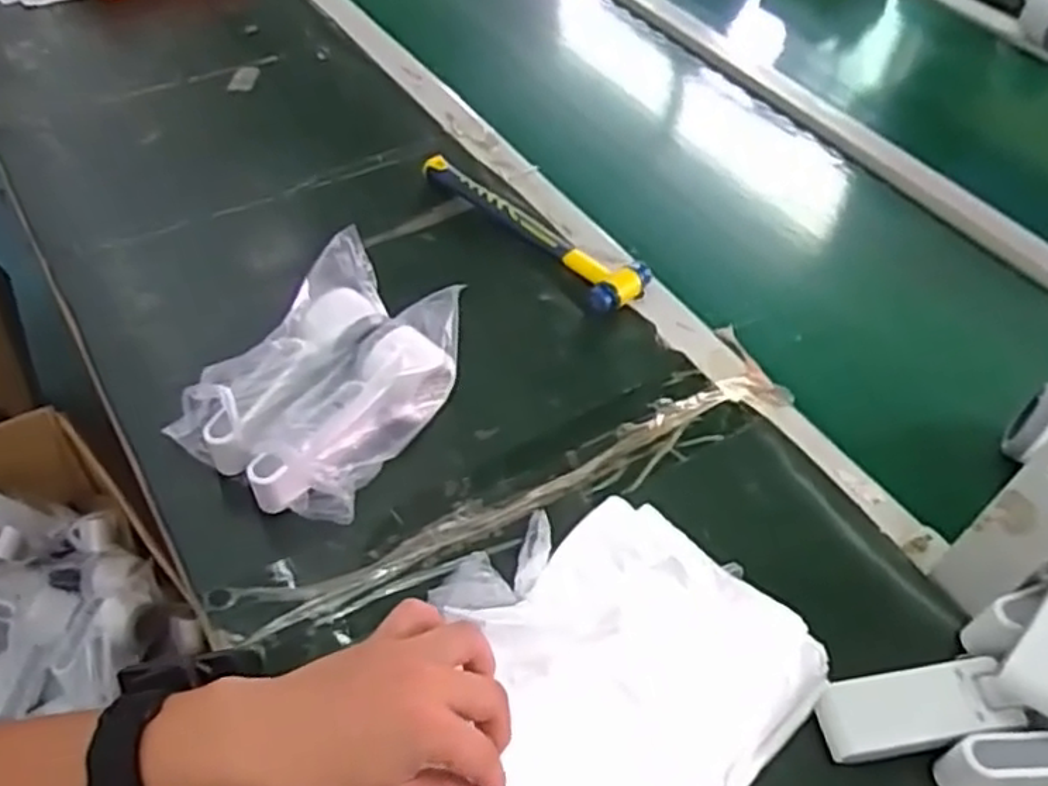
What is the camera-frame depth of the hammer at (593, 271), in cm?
74.7
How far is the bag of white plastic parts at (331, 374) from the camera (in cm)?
59.7
